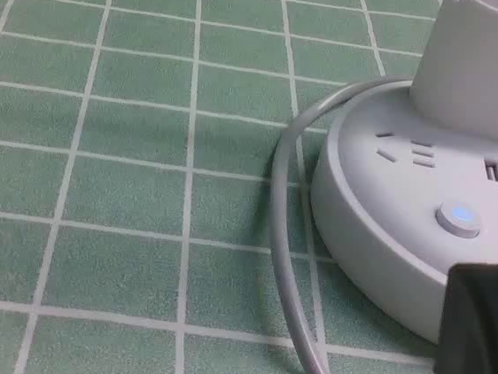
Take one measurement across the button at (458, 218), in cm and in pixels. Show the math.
Physical size ≈ 1.6 cm
Edge pixels: (437, 209), (480, 228)
Apparent size = √((480 − 437)² + (228 − 209)²) = 47 px
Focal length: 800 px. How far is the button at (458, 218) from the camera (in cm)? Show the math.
Distance = focal length × physical size / apparent size = 800 × 1.6 / 47 = 27.2 cm
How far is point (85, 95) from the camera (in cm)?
37.2
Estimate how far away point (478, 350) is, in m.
0.096
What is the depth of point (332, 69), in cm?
41.7
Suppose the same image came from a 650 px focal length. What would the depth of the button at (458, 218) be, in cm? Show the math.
Distance = focal length × physical size / apparent size = 650 × 1.6 / 47 = 22.1 cm
